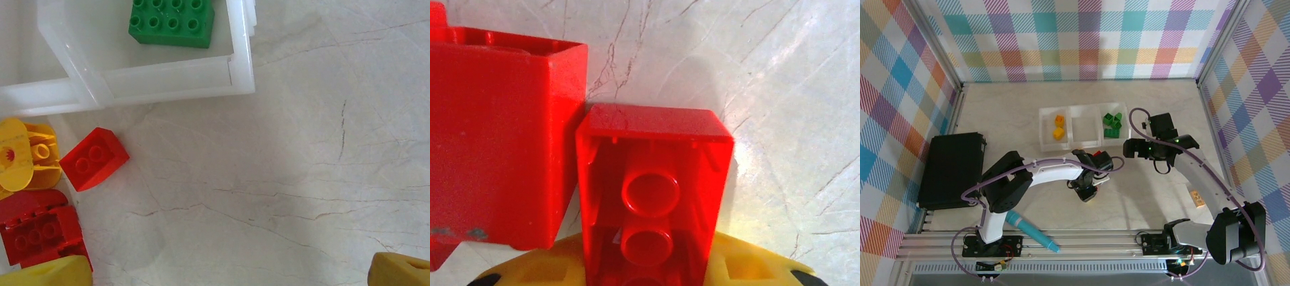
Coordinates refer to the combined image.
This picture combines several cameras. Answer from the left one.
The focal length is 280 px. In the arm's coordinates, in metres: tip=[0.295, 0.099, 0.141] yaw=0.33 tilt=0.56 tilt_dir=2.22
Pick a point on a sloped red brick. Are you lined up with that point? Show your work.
Sloped red brick: at (94, 158)
Where the gripper would land: (260, 221)
Gap right in the image ≈ -0.133 m
Gap up in the image ≈ 0.051 m
Image right, in the arm's axes = (cos(yaw), sin(yaw)) = (cos(0.33), sin(0.33)) = (0.946, 0.324)
Image up, in the arm's axes = (-sin(yaw), cos(yaw)) = (-0.324, 0.946)
Move = gap right × image right + gap up × image up = -0.133 × (0.946, 0.324) + 0.051 × (-0.324, 0.946) = (-0.142, 0.005) m
New position = tip + move = (0.295, 0.099) + (-0.142, 0.005) = (0.153, 0.104) m
Distance to move = √((-0.142)² + 0.005²) = 0.142 m
Lined up (within 0.02 m)? 0.142 ≥ 0.02, so no
